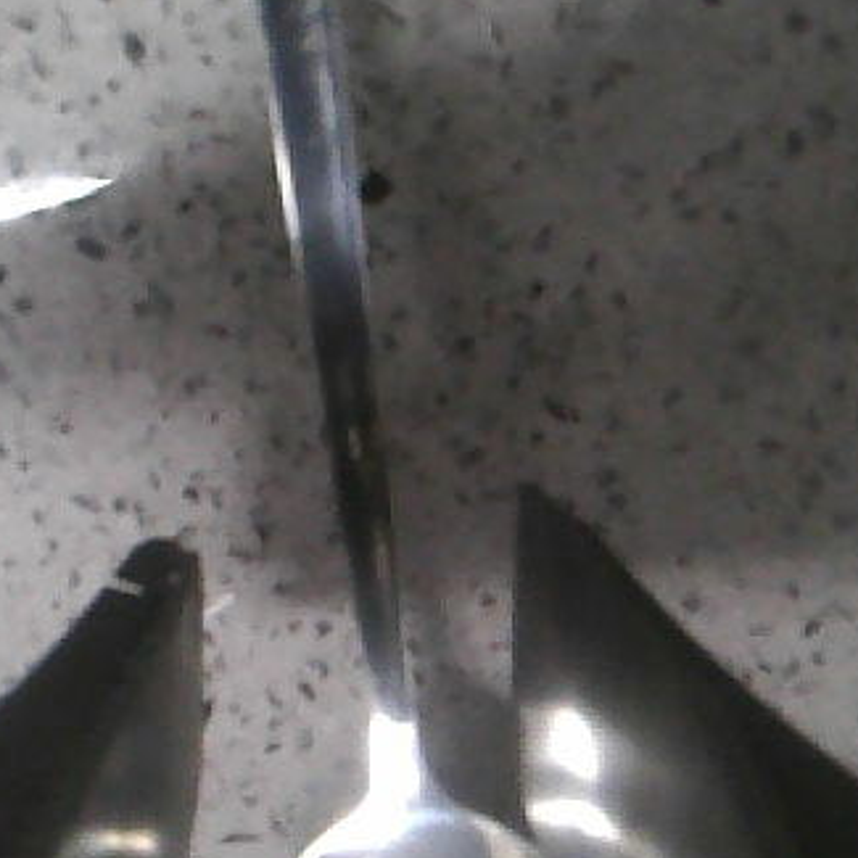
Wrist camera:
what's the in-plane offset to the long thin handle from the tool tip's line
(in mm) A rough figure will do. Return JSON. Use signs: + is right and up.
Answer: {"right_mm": -7, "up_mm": 43}
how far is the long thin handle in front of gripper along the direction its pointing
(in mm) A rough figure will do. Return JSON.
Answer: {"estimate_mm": 26}
